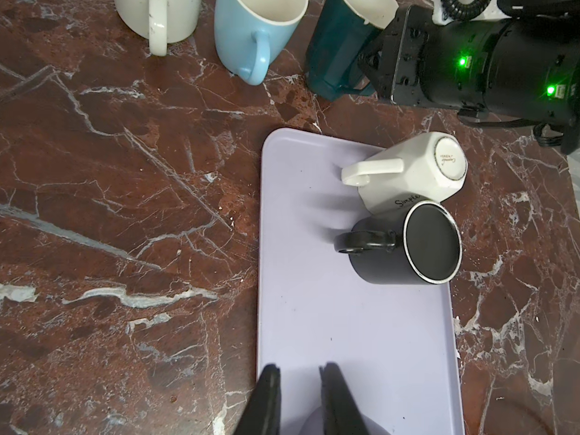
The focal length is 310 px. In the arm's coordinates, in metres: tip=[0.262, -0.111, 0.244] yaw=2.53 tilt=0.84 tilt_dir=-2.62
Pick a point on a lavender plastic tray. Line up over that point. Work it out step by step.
Lavender plastic tray: at (329, 317)
Where the gripper would land: (194, 326)
Offset right in the image ≈ 0.146 m
Offset up in the image ≈ 0.002 m
Image right, in the arm's axes = (cos(yaw), sin(yaw)) = (cos(2.53), sin(2.53)) = (-0.819, 0.574)
Image up, in the arm's axes = (-sin(yaw), cos(yaw)) = (-0.574, -0.819)
Move = offset right × image right + offset up × image up = 0.146 × (-0.819, 0.574) + 0.002 × (-0.574, -0.819) = (-0.121, 0.082) m
Goal = tip + move = (0.262, -0.111) + (-0.121, 0.082) = (0.141, -0.029) m
Distance to move = √((-0.121)² + 0.082²) = 0.146 m
Lined up before moving (within 0.02 m)? 0.146 ≥ 0.02, so no
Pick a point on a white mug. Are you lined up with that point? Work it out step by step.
White mug: at (419, 168)
Where the gripper would land: (194, 326)
Offset right in the image ≈ 0.200 m
Offset up in the image ≈ 0.144 m
Image right, in the arm's axes = (cos(yaw), sin(yaw)) = (cos(2.53), sin(2.53)) = (-0.819, 0.574)
Image up, in the arm's axes = (-sin(yaw), cos(yaw)) = (-0.574, -0.819)
Move = offset right × image right + offset up × image up = 0.200 × (-0.819, 0.574) + 0.144 × (-0.574, -0.819) = (-0.246, -0.003) m
Goal = tip + move = (0.262, -0.111) + (-0.246, -0.003) = (0.016, -0.114) m
Distance to move = √((-0.246)² + (-0.003)²) = 0.246 m
Lined up (within 0.02 m)? 0.246 ≥ 0.02, so no
